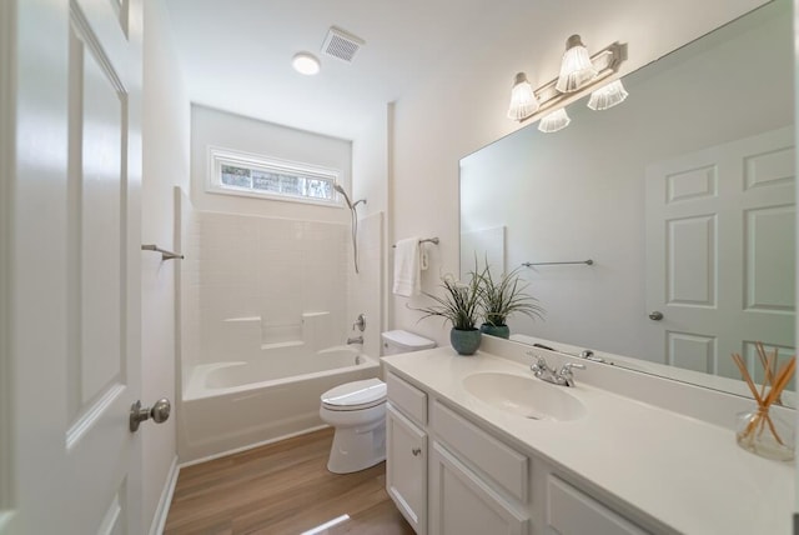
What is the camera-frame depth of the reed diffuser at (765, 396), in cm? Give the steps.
Opposite edges: (760, 343), (759, 455)
Physical size across the line of sight ≈ 28.1 cm
Apparent size = sqrt((760 - 759)^2 + (455 - 343)^2) = 112 px
Focal length ≈ 290 px
Distance from the camera = focal length * physical size / apparent size = 290 * 28.1 / 112 = 72.8 cm
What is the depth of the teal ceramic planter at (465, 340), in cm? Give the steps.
Opposite edges: (450, 340), (481, 340)
Physical size across the line of sight ≈ 16.3 cm
Apparent size = 481 - 450 = 31 px
Distance from the camera = focal length * physical size / apparent size = 290 * 16.3 / 31 = 152.5 cm
